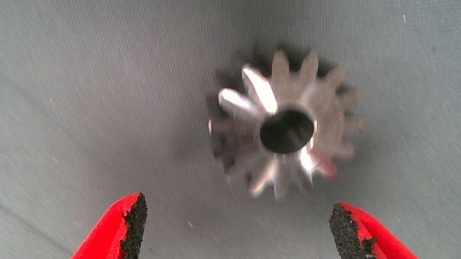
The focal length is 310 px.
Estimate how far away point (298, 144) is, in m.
0.106
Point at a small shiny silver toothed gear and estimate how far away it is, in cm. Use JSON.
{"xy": [282, 131], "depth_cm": 10.4}
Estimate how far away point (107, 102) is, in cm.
9.9
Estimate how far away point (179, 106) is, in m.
0.100
